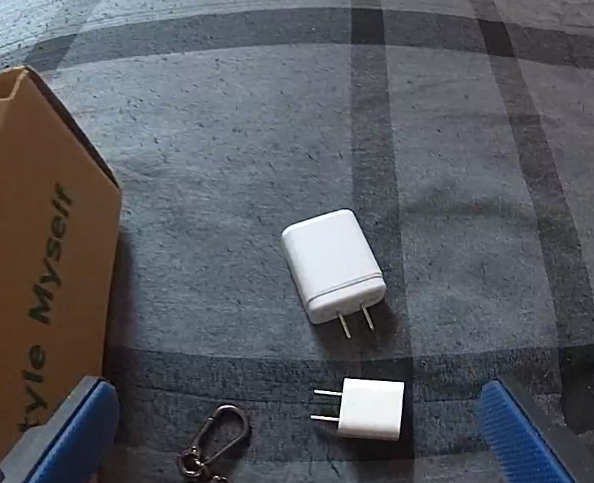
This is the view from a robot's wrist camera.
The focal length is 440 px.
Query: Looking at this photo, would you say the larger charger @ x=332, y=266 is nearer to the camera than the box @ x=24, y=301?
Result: Nope
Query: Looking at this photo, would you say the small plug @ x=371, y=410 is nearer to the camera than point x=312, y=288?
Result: Yep
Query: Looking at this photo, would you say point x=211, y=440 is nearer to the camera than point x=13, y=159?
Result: Nope
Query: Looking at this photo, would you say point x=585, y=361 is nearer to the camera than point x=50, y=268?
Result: Nope
